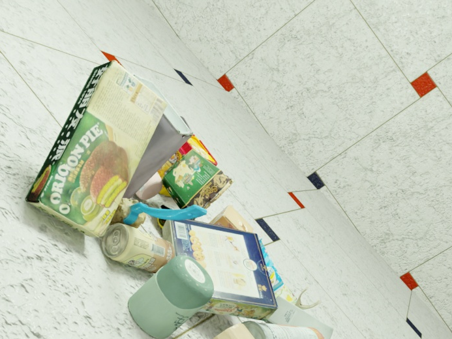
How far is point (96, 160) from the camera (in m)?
0.860
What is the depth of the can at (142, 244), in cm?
95.3
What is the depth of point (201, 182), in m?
1.127
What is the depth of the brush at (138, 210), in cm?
89.8
